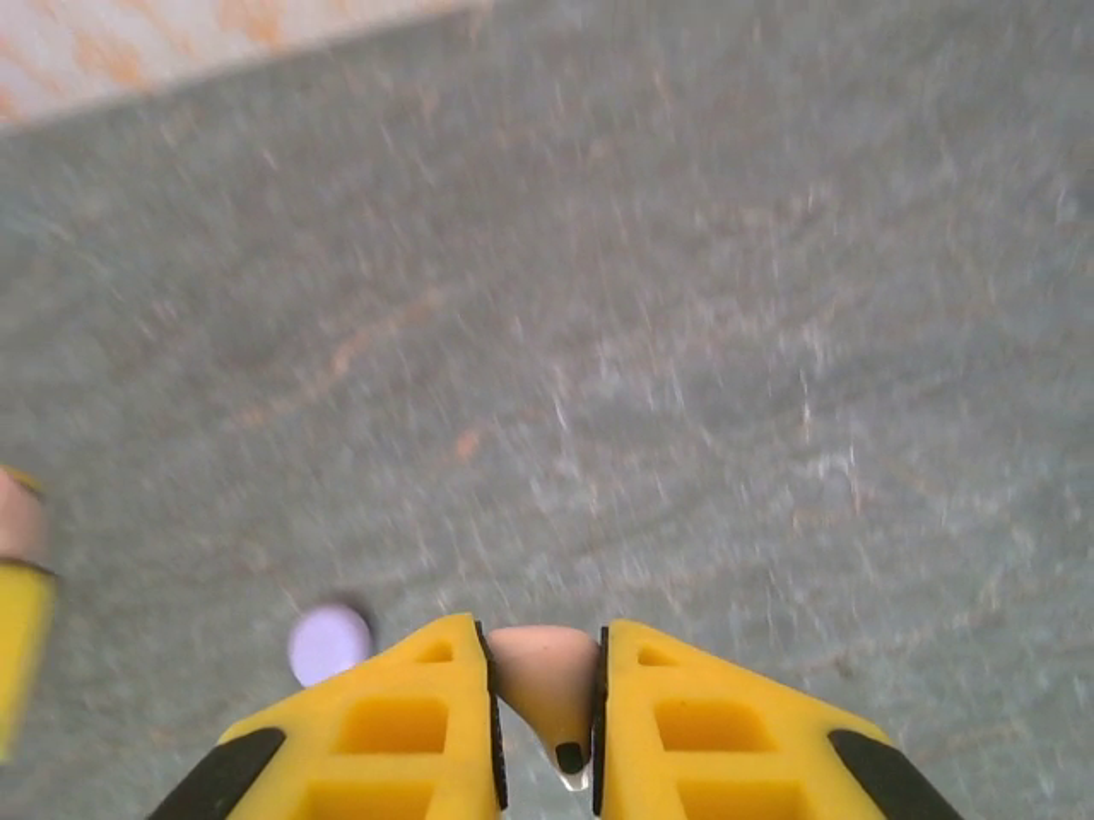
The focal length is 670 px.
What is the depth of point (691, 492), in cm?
36.3
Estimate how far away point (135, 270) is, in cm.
52.7
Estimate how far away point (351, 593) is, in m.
0.404
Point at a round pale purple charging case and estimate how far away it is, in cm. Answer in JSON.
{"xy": [332, 636], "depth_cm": 37.9}
